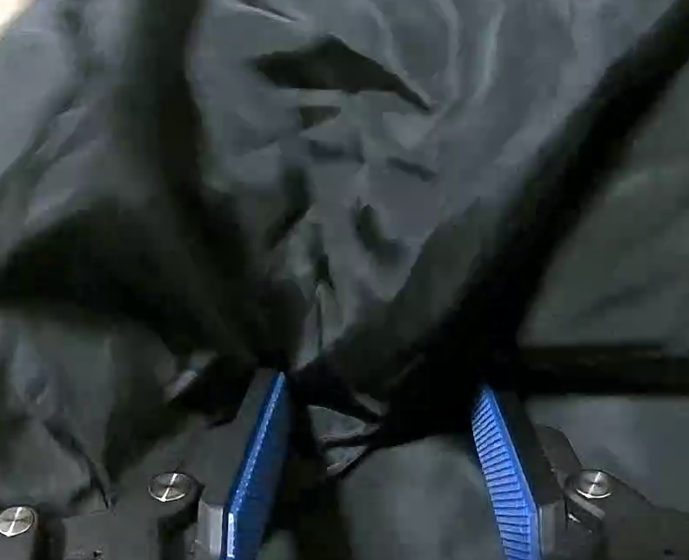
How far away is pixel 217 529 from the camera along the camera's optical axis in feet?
0.23

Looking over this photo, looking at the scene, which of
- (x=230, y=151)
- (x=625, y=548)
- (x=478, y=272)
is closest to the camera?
(x=625, y=548)

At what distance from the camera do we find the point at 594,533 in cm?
6.4

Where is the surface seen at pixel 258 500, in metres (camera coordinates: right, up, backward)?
(-0.014, -0.036, -0.082)

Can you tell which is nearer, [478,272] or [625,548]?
[625,548]

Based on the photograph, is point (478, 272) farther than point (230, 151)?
No

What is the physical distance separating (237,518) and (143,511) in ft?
0.05

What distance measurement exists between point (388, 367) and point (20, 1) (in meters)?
0.51

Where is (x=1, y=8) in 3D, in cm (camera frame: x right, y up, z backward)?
(-33.6, 25.3, -38.8)

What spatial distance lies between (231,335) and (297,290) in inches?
0.72

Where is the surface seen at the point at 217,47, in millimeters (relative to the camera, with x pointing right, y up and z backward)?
(-35, 63, -134)

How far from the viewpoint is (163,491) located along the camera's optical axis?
0.244ft

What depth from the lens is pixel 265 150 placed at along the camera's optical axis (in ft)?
0.42

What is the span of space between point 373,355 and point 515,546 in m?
0.05

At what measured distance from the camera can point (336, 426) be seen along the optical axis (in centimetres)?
11.5

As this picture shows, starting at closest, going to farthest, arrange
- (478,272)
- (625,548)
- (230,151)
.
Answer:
(625,548)
(478,272)
(230,151)

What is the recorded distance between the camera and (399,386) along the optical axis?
0.356ft

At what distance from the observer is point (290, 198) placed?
127mm

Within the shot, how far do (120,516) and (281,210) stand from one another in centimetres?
8.0

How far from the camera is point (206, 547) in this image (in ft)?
0.22

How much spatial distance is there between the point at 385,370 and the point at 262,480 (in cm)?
3.5

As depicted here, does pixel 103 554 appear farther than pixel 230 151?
No

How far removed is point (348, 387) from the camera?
113 mm
